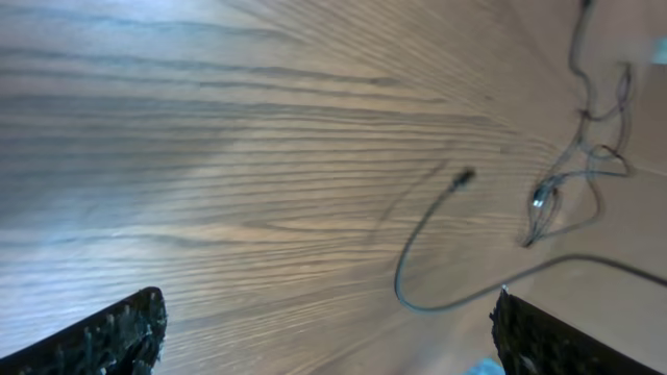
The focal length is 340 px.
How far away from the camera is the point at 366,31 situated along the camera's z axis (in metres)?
0.22

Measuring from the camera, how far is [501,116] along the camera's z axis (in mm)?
388

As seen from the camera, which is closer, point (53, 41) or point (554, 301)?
point (53, 41)

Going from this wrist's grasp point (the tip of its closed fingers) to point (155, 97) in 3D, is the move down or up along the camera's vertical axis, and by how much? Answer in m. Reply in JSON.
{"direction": "up", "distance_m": 0.077}

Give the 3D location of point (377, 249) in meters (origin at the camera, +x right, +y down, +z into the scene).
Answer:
(0.043, 0.061, 0.339)

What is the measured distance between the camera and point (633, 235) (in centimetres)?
76.4

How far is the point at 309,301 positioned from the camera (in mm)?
303

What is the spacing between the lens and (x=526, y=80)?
15.44 inches

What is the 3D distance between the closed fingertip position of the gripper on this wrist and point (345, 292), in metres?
0.25

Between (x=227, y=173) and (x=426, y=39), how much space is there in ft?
0.60

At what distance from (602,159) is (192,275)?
93.3 cm

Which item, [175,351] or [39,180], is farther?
[175,351]

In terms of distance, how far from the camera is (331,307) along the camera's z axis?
1.084 feet

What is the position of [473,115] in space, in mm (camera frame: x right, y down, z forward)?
(144, -75, 349)

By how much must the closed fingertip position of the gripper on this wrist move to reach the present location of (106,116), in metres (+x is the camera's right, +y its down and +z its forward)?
(-0.102, -0.066, 0.057)

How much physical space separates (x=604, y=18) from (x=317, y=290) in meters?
0.53

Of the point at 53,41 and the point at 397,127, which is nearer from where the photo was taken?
the point at 53,41

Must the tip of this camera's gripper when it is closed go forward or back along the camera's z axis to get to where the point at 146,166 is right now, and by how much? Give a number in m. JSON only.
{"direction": "forward", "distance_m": 0.076}

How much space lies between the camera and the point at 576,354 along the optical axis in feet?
0.21

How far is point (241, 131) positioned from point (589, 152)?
759mm

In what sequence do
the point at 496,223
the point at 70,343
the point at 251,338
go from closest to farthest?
the point at 70,343
the point at 251,338
the point at 496,223

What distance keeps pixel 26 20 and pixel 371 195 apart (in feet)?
0.78

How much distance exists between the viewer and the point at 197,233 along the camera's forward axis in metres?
0.21

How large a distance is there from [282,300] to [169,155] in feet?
0.52

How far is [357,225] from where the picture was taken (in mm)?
303

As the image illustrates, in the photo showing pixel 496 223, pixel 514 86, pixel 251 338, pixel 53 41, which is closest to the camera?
pixel 53 41

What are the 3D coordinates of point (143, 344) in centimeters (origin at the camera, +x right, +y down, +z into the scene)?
(-4.8, 3.9, 8.4)
